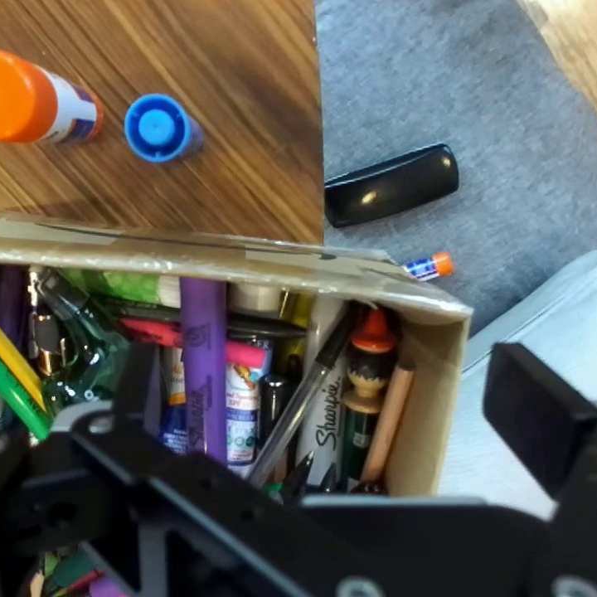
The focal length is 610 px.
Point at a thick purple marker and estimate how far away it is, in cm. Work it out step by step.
Location: (202, 293)
Opposite edges: (184, 371), (225, 371)
Size in the image = 225 - 184 = 41 px
Real size ≈ 1.6 cm
Depth = focal length · real size / size in the image = 610 · 1.6 / 41 = 23.8 cm
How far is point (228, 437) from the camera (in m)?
0.27
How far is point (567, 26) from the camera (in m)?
1.17
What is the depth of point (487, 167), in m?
0.73
